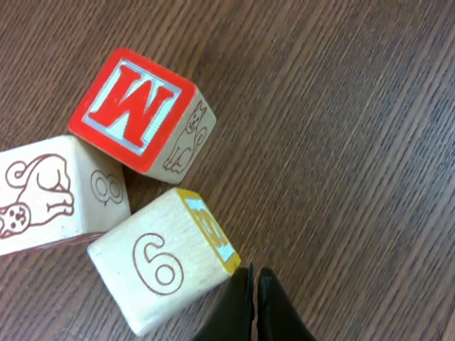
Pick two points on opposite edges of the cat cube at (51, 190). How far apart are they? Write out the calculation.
Physical size ≈ 3.1 cm
Edge pixels: (41, 140), (63, 241)
Size in the image = √((63 − 41)² + (241 − 140)²) = 103 px
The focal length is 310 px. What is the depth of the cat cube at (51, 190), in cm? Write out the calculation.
Depth = focal length × physical size / size in the image = 310 × 3.1 / 103 = 9.3 cm
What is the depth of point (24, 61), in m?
0.130
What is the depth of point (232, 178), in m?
0.115
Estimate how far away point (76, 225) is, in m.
0.086
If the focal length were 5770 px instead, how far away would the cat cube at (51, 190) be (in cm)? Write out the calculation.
Depth = focal length × physical size / size in the image = 5770 × 3.1 / 103 = 173.7 cm
